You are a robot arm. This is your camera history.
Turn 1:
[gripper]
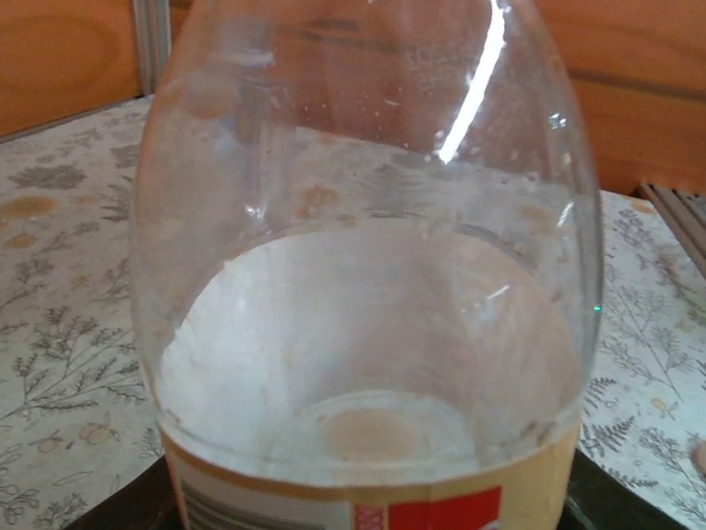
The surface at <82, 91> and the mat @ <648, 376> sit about 28.2 inches from each other.
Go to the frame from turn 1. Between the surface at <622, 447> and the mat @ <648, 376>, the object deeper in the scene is the mat @ <648, 376>.
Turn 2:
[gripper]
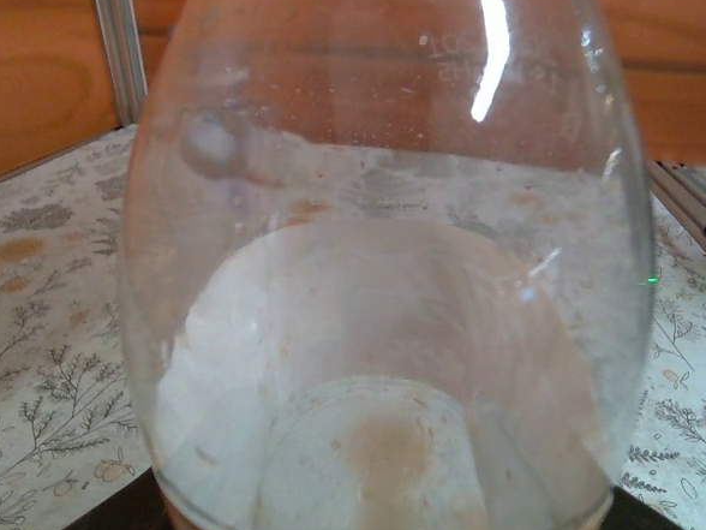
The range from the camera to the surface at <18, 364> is 10.8 inches.
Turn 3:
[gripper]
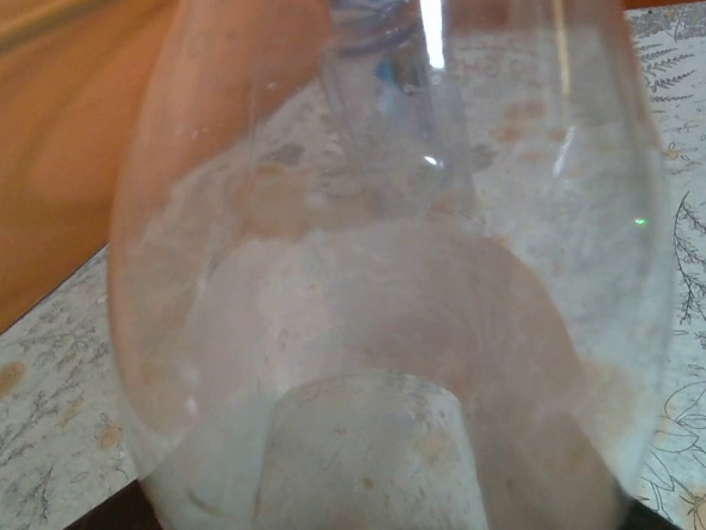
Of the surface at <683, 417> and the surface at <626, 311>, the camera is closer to the surface at <683, 417>.
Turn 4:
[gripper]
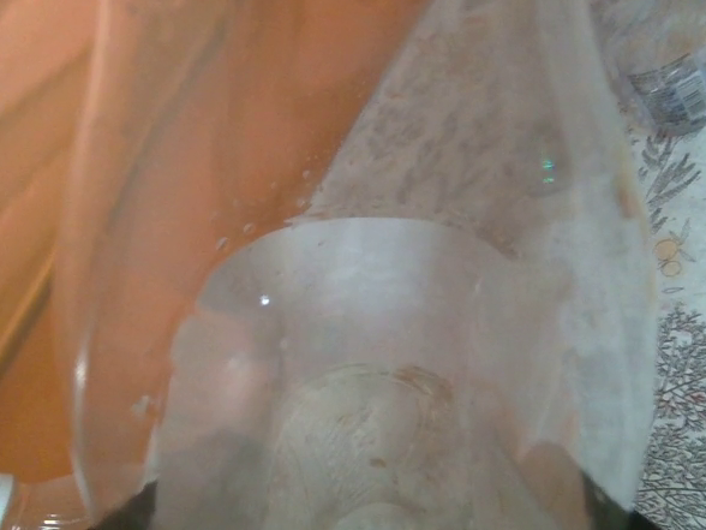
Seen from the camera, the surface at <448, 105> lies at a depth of 16.6 inches.
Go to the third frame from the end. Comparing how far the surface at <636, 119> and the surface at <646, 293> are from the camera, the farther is the surface at <636, 119>.
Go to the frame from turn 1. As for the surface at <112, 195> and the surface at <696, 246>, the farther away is the surface at <696, 246>.
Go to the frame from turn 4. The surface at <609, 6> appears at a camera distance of 12.9 inches.
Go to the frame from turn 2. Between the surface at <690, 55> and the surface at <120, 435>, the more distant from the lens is the surface at <690, 55>.
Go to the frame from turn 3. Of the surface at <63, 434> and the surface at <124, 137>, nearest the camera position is the surface at <63, 434>.
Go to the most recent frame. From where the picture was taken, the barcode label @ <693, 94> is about 9.9 inches away.
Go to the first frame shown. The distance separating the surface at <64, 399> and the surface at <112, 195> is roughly 9.2 inches.
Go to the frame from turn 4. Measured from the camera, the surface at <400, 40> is 21.9 inches away.
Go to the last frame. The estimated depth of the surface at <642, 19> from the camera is 11.8 inches.
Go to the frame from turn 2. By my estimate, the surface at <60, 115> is 24.5 inches from the camera.
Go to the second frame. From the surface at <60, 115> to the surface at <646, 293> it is 27.8 inches.
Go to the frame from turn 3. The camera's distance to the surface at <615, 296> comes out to 9.5 inches.
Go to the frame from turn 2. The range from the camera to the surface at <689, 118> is 23.6 inches.
